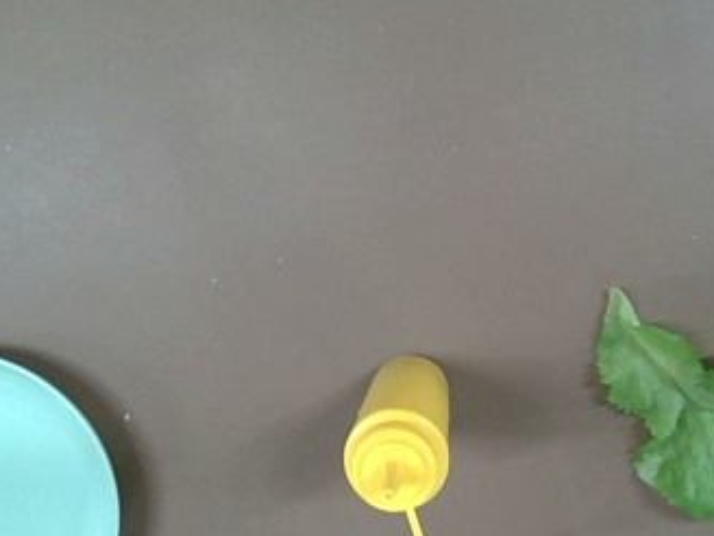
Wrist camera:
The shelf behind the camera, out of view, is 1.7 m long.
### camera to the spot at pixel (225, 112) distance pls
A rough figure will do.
509 millimeters.

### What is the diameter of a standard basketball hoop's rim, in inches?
18 inches

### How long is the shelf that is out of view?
1.7 m

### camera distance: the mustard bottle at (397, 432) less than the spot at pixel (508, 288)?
Yes

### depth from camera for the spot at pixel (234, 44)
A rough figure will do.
Around 504 millimeters.

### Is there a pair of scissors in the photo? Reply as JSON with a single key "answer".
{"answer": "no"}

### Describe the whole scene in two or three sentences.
A plain grey-brown surface is seen from above, with most of it empty. Along the lower part are the edge of a turquoise round dish on the left, a yellow squeeze bottle near the middle, and a green leaf on the right.

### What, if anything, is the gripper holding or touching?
Nothing that can be seen

